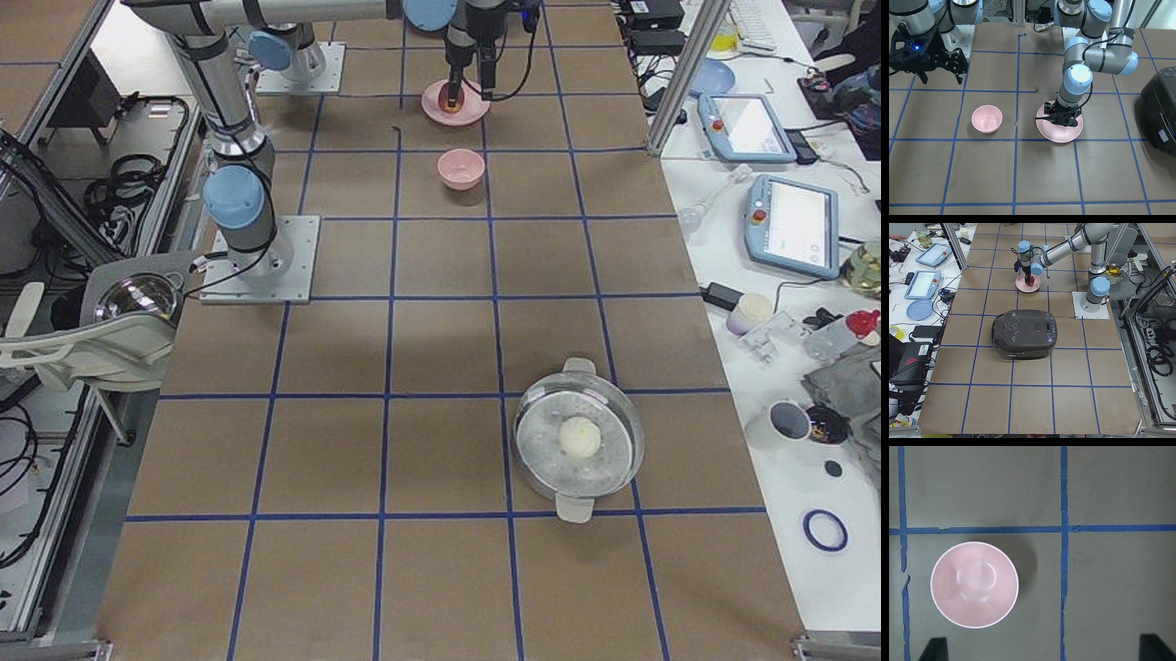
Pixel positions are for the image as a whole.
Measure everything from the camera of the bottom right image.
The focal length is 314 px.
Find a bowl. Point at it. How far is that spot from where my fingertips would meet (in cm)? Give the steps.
Where the fingertips would meet: pixel (1041, 643), depth: about 16.0 cm
Bowl: pixel (974, 584), depth: about 47.3 cm
Ahead = object depth - fingertip depth = 47.3 - 16.0 = 31.3 cm
Right of the fingertips: about -7.7 cm
Down from the fingertips: about 2.5 cm
Straight-line distance = sqrt(ahead^2 + right^2 + down^2) = sqrt(31.3^2 + (-7.7)^2 + 2.5^2) = 32.3 cm
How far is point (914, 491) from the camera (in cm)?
46.8
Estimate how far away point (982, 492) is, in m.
0.467
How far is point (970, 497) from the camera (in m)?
0.468
